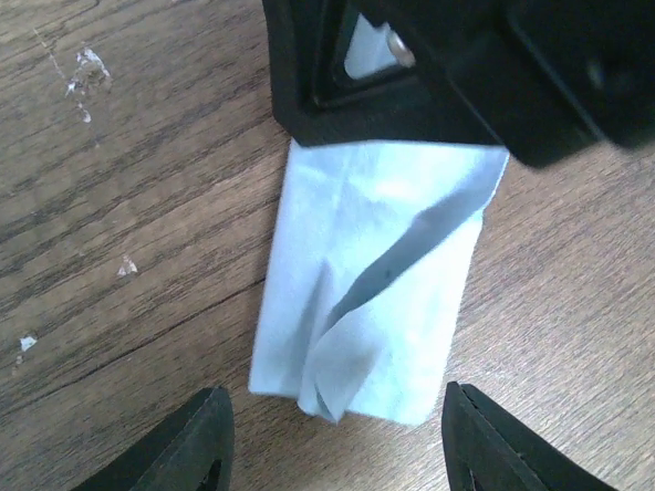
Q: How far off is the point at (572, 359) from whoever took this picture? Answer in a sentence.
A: The depth of the point at (572, 359) is 0.137 m.
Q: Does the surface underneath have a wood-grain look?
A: Yes, it does.
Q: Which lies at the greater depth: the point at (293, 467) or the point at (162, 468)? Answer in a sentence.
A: Of the point at (293, 467) and the point at (162, 468), the camera is farther from the point at (293, 467).
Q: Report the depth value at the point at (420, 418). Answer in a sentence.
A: The point at (420, 418) appears at a camera distance of 0.127 m.
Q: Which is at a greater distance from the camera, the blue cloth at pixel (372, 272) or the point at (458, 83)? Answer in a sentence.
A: For the blue cloth at pixel (372, 272) versus the point at (458, 83), the deeper object is the blue cloth at pixel (372, 272).
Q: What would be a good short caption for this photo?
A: Gripper over a creased light blue cloth
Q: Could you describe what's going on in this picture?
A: A light blue cloth lies on a brown wood-grain surface, with a raised fold running across it. Black gripper parts reach in from the top and the bottom corners, and the upper part covers some of the cloth. A few small pale marks are visible on the surface to the left.
